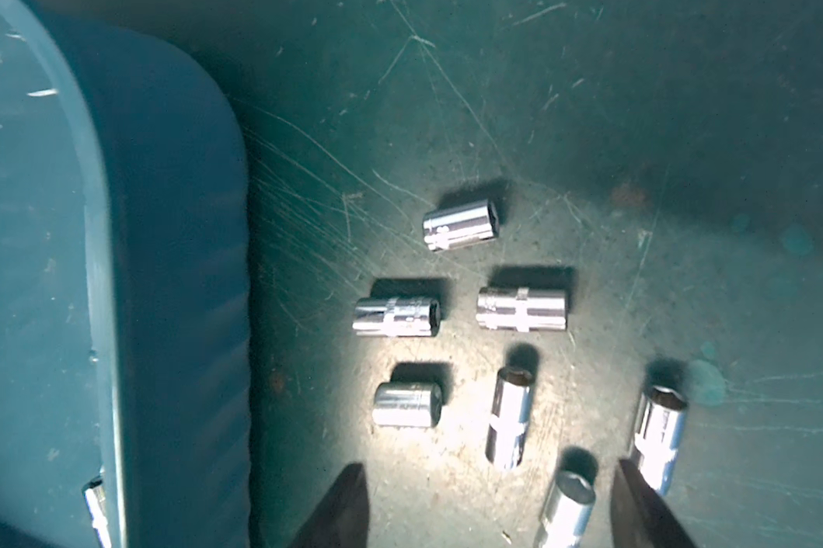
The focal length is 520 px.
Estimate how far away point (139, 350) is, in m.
0.12
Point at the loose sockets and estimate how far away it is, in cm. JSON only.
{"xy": [521, 310], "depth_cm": 15.1}
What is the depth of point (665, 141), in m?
0.15
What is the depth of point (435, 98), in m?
0.16
